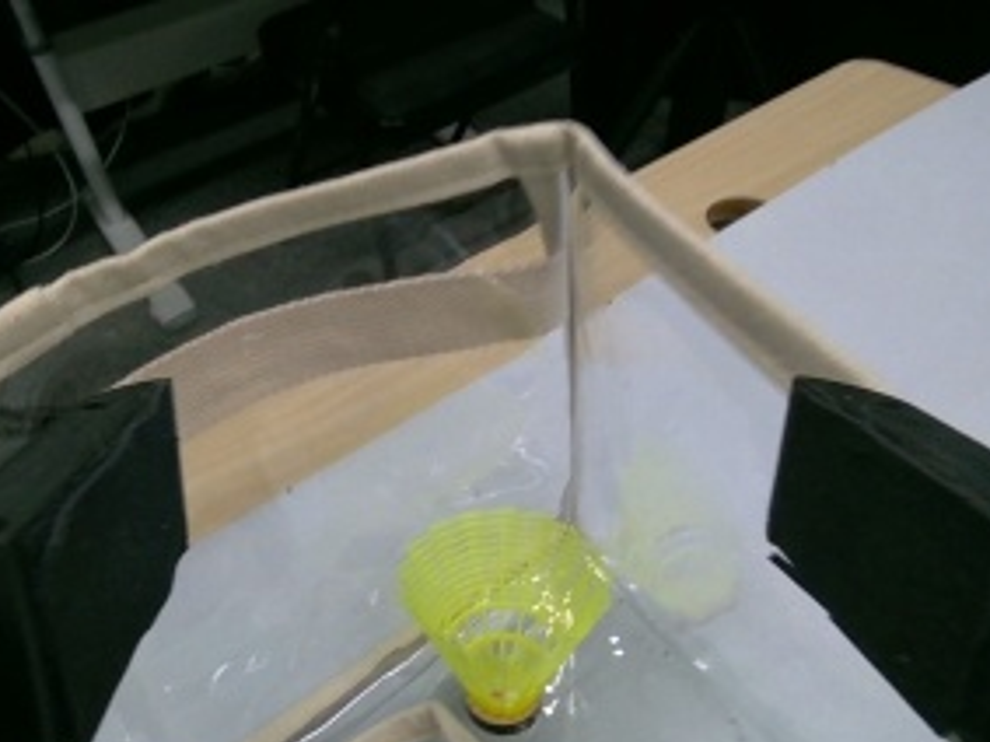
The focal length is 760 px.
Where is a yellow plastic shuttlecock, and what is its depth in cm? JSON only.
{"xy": [505, 593], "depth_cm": 24.6}
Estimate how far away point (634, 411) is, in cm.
36.7
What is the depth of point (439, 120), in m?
1.093
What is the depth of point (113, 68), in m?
1.356
